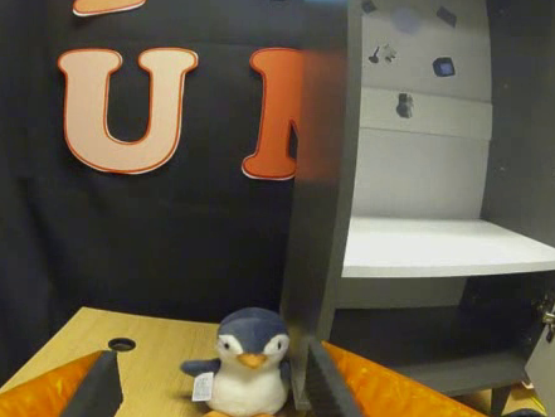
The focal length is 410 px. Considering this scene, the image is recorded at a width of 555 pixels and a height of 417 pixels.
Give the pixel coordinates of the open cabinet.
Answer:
(329,129)

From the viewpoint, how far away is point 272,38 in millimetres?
802

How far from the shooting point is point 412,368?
1.715 ft

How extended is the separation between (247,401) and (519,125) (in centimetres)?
66.5

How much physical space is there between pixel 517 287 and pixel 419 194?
0.261m

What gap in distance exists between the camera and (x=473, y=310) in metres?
0.693

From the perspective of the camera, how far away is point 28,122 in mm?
790

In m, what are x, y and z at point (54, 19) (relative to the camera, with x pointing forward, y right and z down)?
(0.749, -0.514, -0.508)

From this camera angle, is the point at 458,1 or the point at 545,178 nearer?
the point at 545,178

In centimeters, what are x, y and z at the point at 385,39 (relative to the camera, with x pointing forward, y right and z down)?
(65.3, 20.8, -33.6)

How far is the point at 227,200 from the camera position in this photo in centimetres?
84.9

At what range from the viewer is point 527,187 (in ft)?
1.894

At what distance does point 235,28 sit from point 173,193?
0.434 metres

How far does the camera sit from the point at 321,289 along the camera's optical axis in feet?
1.419

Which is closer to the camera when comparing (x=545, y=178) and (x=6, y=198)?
(x=545, y=178)

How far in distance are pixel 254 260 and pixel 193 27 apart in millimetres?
600

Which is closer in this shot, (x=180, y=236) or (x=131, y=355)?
(x=131, y=355)

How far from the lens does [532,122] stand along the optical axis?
0.561 meters
